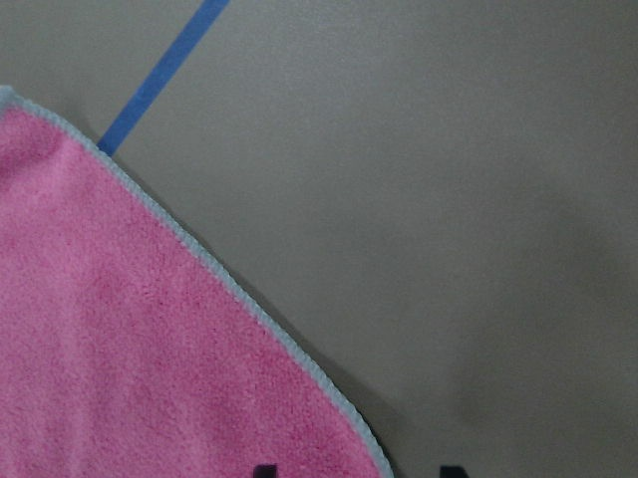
(1) What depth does the camera see the spot at pixel <54, 58> at? (in metres) Round it.
Solution: approximately 0.23 meters
(2) How much distance separates the camera from the spot at pixel <423, 149>? (in metres) Round it.
Solution: approximately 0.18 meters
(3) Looking at this photo, is the spot at pixel <347, 357> farther from the camera than the spot at pixel <7, 454>?
Solution: no
(4) is the spot at pixel <408, 368> behind the spot at pixel <123, 260> depth-wise
Solution: no
